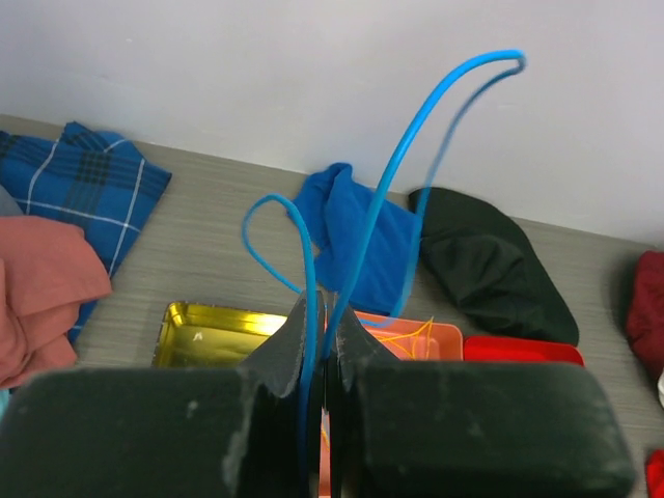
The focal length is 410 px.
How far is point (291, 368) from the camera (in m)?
0.078
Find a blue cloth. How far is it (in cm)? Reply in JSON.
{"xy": [90, 181], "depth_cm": 48.8}
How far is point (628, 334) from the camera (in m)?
0.642
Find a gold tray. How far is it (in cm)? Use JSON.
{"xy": [201, 334], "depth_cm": 48.7}
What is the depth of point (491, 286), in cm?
54.5
